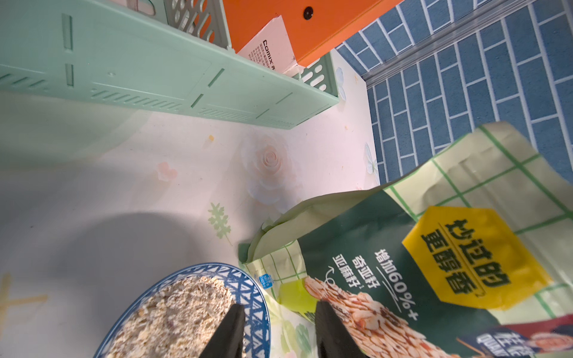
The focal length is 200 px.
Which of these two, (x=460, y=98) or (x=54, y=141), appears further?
(x=460, y=98)

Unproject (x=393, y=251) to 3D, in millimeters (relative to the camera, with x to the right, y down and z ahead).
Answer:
(62, 31, 109)

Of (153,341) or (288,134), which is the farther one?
(288,134)

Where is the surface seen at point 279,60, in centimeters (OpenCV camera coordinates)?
(-0.1, -10.9, 18.0)

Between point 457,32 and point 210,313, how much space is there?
0.75 meters

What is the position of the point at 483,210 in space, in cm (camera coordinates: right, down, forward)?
(8.8, 0.8, 8.6)

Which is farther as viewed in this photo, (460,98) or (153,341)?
(460,98)

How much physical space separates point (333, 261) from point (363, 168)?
1.402 ft

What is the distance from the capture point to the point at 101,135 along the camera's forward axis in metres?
0.15

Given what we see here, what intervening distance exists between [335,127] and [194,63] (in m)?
0.34

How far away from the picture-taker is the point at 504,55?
44.7 centimetres

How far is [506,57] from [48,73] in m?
0.75

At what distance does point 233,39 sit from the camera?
196 mm

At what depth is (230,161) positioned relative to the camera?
8.98 inches

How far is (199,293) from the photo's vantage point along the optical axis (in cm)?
14.4

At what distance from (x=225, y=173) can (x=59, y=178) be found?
12.3 cm

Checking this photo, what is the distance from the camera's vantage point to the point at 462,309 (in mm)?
92

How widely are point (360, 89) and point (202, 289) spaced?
1.994 feet

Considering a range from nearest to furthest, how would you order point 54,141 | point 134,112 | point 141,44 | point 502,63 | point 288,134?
point 141,44, point 54,141, point 134,112, point 288,134, point 502,63

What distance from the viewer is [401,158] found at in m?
0.59

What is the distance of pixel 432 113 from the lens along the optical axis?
1.763 ft

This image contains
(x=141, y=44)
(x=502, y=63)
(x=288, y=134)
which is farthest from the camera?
(x=502, y=63)

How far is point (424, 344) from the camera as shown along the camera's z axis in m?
0.10
